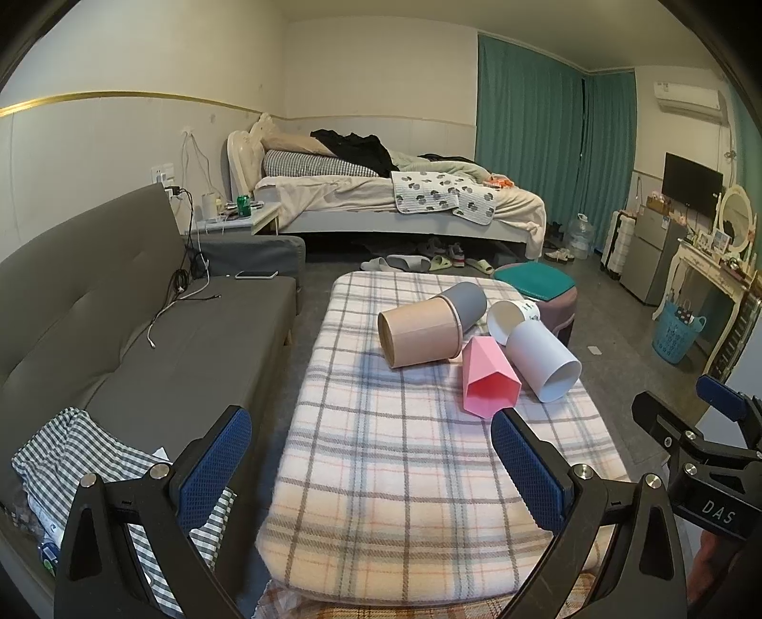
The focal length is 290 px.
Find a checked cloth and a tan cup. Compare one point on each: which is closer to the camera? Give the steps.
Checked cloth: pixel (395, 506), depth ≈ 22.4 cm
Tan cup: pixel (424, 332), depth ≈ 34.5 cm
Compare the depths: 22.4 < 34.5
Closer to the camera: checked cloth
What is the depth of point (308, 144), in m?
1.775
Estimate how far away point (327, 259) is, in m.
1.993
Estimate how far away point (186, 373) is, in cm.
63.0
